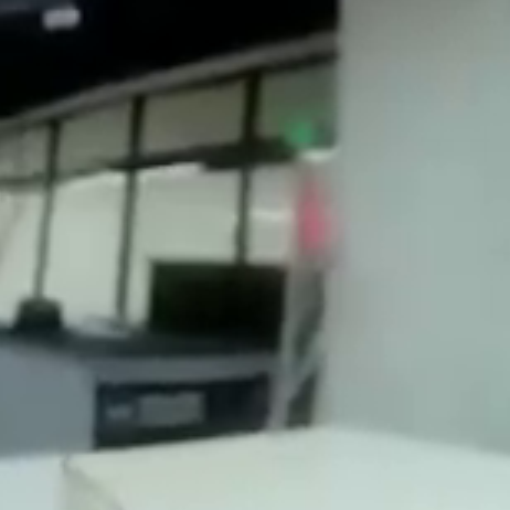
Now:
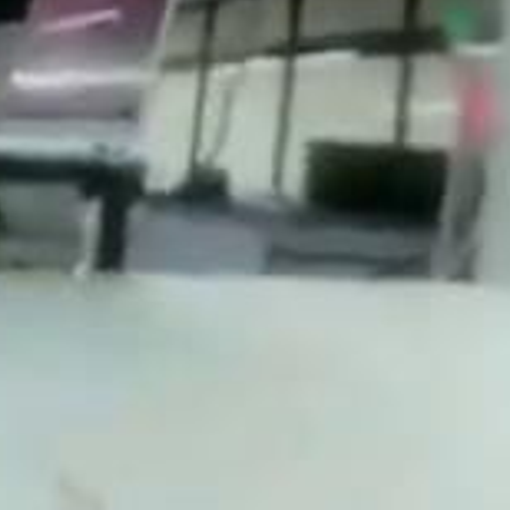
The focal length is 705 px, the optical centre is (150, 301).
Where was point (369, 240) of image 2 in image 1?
[205, 366]
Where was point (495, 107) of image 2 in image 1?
[331, 223]
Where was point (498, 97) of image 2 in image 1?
[335, 212]
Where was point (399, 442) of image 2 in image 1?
out of view
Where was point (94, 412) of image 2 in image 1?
out of view
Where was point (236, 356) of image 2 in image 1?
out of view
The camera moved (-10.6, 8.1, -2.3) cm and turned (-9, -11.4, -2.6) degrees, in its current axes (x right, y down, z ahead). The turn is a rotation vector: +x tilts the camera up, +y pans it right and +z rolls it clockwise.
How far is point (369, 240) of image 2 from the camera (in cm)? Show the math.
In image 1: (205, 366)
Lens distortion: too large to triangulate
Depth by eye ≈ 260.8 cm
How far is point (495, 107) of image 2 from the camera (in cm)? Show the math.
In image 1: (331, 223)
Lens distortion: too large to triangulate
Depth by eye ≈ 267.1 cm
